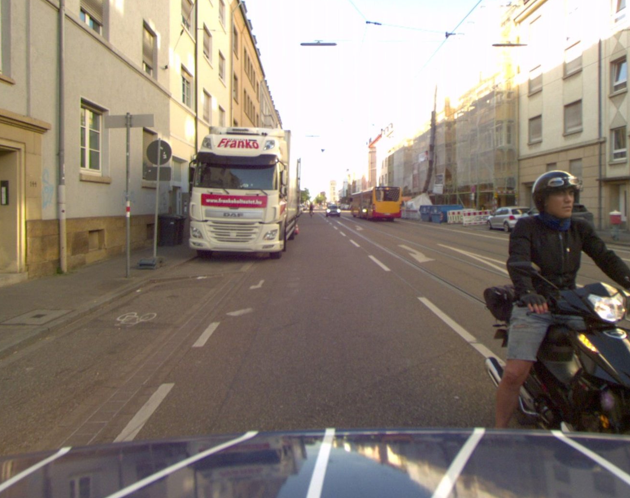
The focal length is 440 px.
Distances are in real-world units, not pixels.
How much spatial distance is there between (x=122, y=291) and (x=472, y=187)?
101ft

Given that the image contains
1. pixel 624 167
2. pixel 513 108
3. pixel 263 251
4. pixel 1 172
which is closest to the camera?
pixel 1 172

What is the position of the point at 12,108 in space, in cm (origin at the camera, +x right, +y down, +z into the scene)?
(-536, -251, 785)

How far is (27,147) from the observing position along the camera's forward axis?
8.23 m

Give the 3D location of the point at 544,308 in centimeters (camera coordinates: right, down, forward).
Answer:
(133, 34, 254)

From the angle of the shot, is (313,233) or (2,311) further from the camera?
(313,233)

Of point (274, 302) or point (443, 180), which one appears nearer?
point (274, 302)

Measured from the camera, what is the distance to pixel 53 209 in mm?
9126

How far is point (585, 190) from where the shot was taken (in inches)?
903

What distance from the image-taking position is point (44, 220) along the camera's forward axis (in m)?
8.90

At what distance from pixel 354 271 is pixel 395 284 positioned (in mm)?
1846

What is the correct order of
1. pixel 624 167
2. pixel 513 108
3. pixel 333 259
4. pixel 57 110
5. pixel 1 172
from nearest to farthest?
pixel 1 172
pixel 57 110
pixel 333 259
pixel 624 167
pixel 513 108

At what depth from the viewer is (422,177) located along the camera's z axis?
165 ft

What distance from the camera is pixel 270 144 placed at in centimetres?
1173

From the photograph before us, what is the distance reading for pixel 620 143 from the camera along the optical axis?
21.2m

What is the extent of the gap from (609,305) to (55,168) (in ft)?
32.0

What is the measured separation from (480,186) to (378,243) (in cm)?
2039

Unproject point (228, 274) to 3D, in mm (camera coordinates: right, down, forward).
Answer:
(-2061, 569, 10780)

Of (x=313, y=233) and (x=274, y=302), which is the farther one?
(x=313, y=233)

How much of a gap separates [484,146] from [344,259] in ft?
77.0

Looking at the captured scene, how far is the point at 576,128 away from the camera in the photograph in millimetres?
23760

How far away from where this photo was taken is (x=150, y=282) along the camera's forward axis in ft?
30.0

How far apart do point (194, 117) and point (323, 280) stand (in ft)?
42.6
